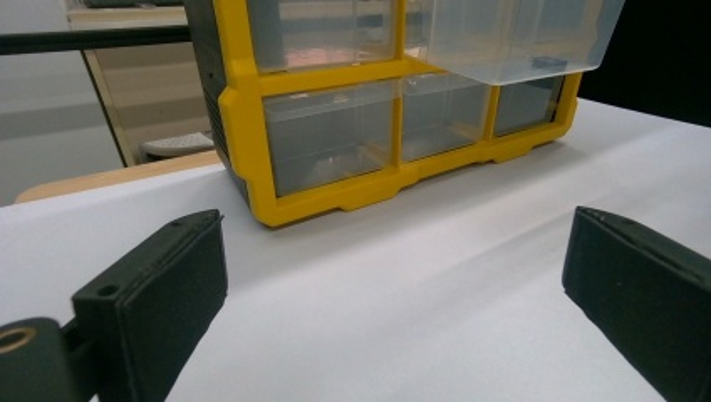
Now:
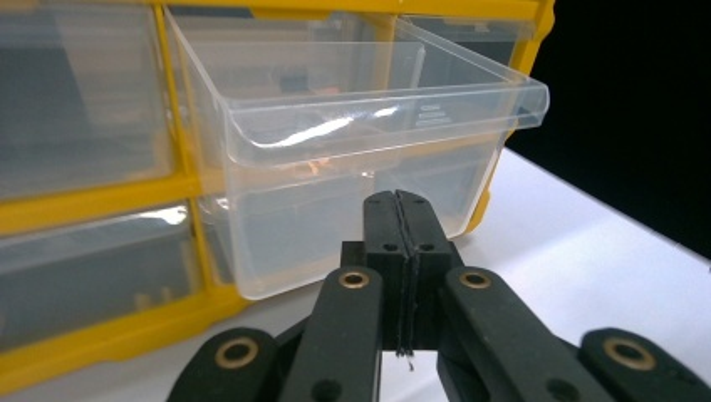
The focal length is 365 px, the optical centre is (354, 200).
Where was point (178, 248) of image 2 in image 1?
[385, 122]
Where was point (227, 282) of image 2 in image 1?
[405, 160]
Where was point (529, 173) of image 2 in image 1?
[592, 105]
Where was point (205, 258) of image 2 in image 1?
[399, 132]
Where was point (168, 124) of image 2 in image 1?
[394, 20]
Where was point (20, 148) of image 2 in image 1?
[327, 31]
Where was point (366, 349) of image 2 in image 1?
on the gripper
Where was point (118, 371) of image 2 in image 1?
[348, 216]
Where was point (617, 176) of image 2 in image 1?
hidden
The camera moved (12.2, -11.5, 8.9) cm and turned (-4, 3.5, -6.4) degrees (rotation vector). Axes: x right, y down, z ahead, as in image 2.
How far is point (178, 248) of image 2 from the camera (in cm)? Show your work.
Same point in image 1: (385, 122)
Lens distortion: small
With the camera's turn undone = (385, 122) rotated by (4, -3.5, 6.4) degrees = (373, 98)
Shift in x = 373 - 178 = 195 px
Pixels from centre = 373 - 354 = 19 px
Depth = (focal length × move right - pixels from centre × move ahead) / shift = (365 × 12.2 - 19 × 8.9) / 195 = (4453 - 169.1) / 195 = 4283.9 / 195 = 22.0 cm
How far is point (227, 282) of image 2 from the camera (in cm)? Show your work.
Same point in image 1: (405, 160)
Lens distortion: small
With the camera's turn undone = (405, 160) rotated by (4, -3.5, 6.4) degrees = (388, 139)
Shift in x = 388 - 227 = 161 px
Pixels from centre = 388 - 354 = 34 px
Depth = (focal length × move right - pixels from centre × move ahead) / shift = (365 × 12.2 - 34 × 8.9) / 161 = (4453 - 302.6) / 161 = 4150.4 / 161 = 25.8 cm
